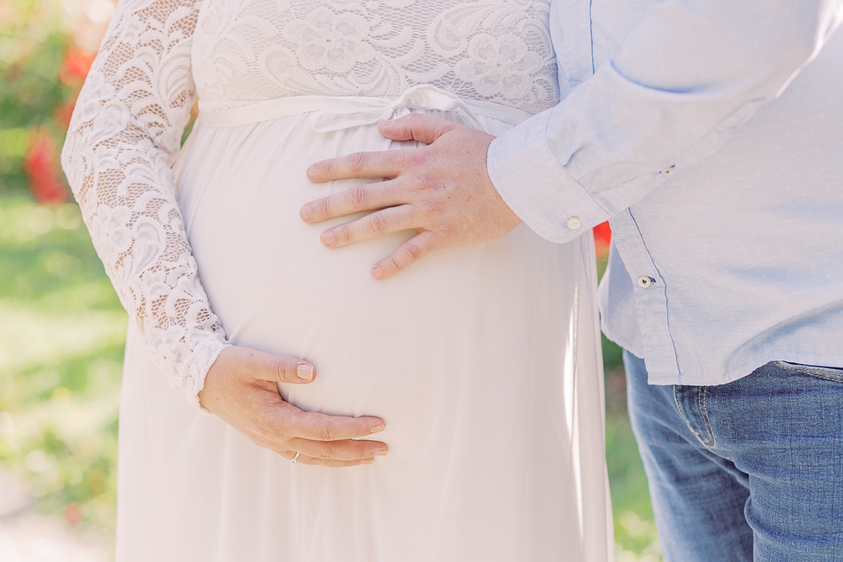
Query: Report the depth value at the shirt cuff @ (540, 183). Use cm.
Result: About 106 centimetres.
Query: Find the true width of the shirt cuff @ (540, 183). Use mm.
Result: Around 60 millimetres across.
